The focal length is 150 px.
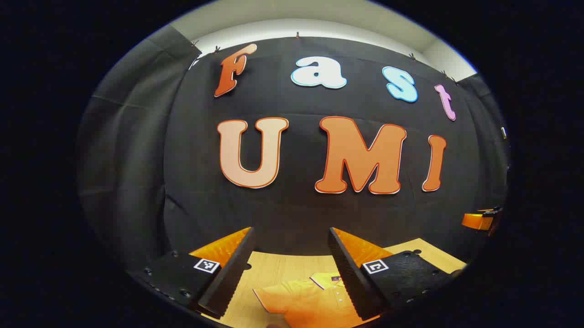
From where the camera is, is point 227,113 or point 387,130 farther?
point 227,113

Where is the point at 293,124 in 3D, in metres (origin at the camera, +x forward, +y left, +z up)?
(0.531, -0.005, 0.187)

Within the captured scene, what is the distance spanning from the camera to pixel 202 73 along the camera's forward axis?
0.57 metres

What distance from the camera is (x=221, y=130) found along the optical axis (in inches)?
22.95

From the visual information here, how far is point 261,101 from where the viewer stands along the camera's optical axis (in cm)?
55.0

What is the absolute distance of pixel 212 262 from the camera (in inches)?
2.56

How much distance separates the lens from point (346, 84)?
1.553ft

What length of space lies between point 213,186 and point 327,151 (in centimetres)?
52.5

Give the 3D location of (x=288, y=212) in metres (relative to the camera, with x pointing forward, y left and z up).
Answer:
(0.571, 0.017, -0.211)

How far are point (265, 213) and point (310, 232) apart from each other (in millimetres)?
213

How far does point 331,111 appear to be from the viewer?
1.637 ft

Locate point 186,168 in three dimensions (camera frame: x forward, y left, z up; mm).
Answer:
(551, 493, -6)

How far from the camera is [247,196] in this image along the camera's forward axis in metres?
0.59

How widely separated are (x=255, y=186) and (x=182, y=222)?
454mm

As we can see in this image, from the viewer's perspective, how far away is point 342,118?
0.49 metres

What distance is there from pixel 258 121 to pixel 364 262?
0.59 metres

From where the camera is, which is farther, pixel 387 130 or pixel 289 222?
pixel 289 222

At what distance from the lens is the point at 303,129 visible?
0.53 m

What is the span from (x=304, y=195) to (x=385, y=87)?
2.055 feet

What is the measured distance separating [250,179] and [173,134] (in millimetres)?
470
